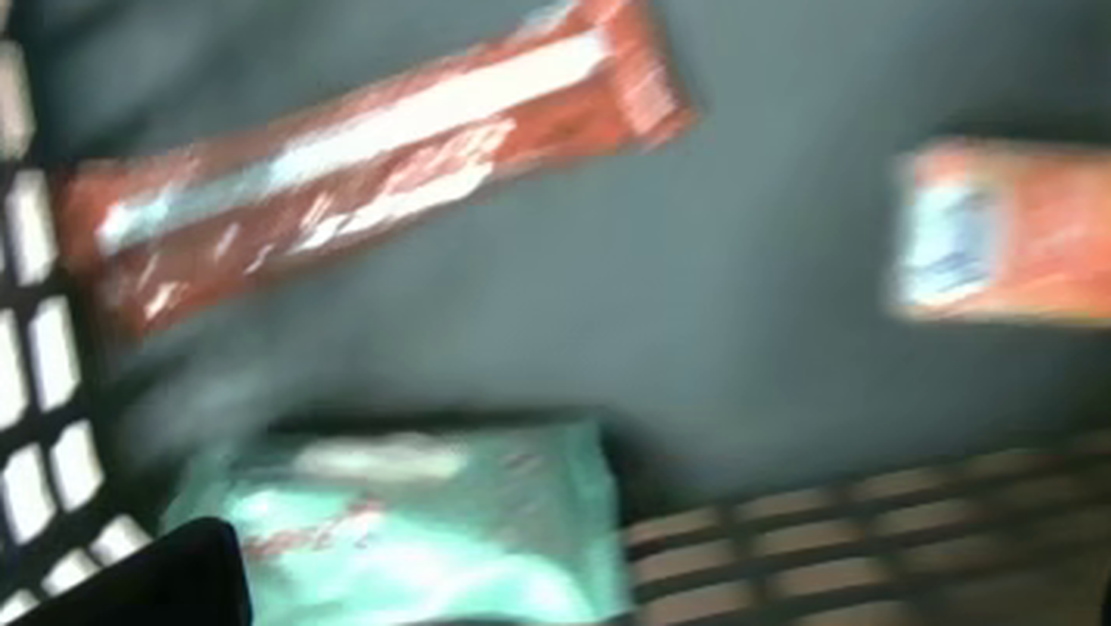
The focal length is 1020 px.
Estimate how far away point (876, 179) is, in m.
0.330
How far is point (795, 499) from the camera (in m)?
0.306
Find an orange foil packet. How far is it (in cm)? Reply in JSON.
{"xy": [191, 222], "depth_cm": 29.3}
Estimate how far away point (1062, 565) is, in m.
0.257
